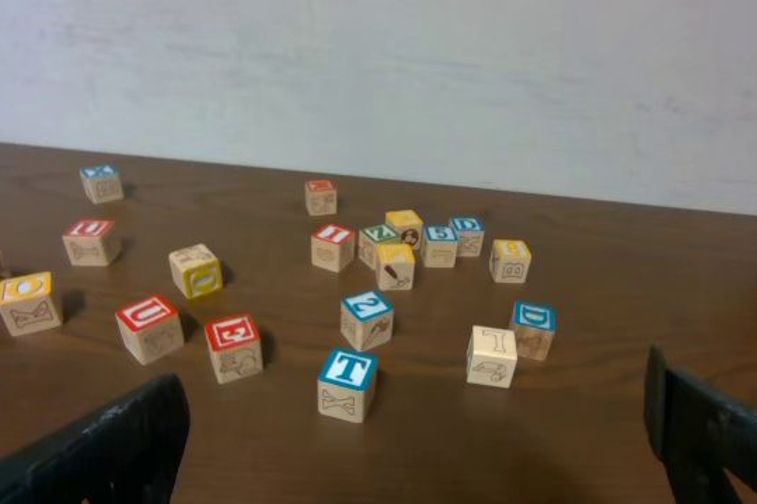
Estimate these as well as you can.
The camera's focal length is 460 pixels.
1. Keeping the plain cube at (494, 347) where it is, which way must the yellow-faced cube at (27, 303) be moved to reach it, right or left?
Right.
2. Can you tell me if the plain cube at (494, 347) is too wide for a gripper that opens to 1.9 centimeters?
Yep.
